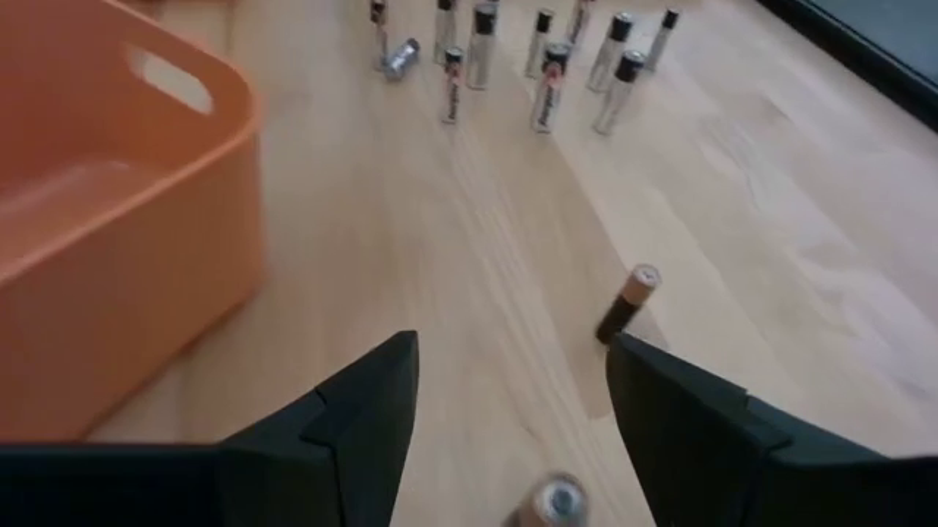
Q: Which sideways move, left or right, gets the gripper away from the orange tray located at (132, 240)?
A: Right
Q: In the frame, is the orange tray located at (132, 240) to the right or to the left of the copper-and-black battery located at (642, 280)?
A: Left
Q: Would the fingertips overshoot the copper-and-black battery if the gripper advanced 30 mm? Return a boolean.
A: False
